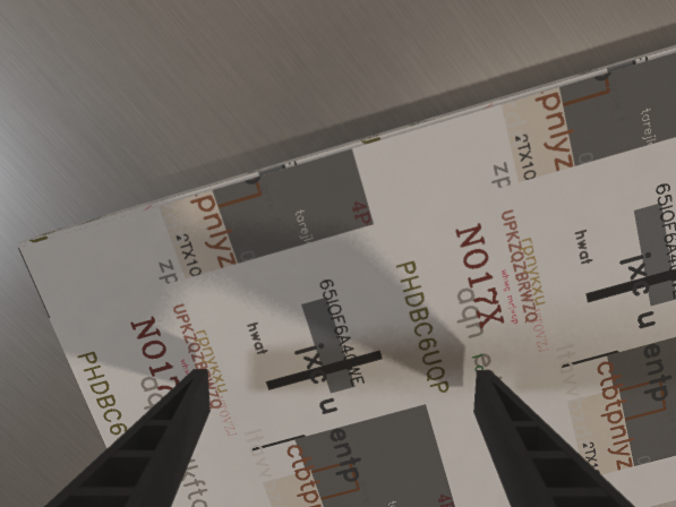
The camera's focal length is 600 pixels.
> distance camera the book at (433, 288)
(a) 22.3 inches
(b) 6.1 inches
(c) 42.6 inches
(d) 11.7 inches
(b) 6.1 inches
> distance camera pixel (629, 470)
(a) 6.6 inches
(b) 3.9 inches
(a) 6.6 inches
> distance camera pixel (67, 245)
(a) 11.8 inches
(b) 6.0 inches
(b) 6.0 inches
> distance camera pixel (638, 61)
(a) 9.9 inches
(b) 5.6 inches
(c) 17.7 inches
(b) 5.6 inches
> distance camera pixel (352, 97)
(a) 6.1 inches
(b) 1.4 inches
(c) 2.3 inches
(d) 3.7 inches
(a) 6.1 inches
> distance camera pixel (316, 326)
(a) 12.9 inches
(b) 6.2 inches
(b) 6.2 inches
